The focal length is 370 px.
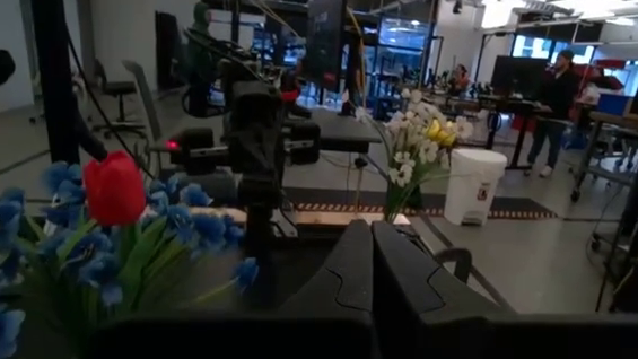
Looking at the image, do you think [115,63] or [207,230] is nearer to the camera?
[207,230]

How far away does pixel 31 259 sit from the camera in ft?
0.870

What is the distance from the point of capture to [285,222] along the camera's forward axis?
86.0 centimetres

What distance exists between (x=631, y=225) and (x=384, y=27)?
3964 millimetres

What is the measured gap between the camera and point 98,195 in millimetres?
222

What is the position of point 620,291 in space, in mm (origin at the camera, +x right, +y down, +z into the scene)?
(1789, 667, 2101)

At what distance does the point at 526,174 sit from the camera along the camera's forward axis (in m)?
4.791

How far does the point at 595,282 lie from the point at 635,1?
474.8cm

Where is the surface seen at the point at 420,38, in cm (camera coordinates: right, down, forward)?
(151.6, -209.4, 538.2)

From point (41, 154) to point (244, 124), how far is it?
4028 millimetres

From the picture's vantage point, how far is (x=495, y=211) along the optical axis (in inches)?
137.10

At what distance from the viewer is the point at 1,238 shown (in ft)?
0.822

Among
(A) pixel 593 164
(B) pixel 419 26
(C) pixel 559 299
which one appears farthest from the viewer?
(B) pixel 419 26

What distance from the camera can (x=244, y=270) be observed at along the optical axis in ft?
1.210

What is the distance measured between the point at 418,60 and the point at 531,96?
174.8 cm

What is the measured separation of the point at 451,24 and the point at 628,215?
356.5cm

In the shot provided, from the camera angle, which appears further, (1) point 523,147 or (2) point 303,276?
(1) point 523,147

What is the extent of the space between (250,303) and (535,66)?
15.672 ft

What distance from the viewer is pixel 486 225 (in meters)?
3.168

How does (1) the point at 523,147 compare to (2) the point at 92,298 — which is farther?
(1) the point at 523,147

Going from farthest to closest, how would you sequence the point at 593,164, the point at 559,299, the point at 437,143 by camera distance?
the point at 593,164, the point at 559,299, the point at 437,143

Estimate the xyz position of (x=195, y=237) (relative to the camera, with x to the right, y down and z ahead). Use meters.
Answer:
(-0.107, 0.050, 0.327)

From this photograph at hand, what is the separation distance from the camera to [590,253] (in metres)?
2.789
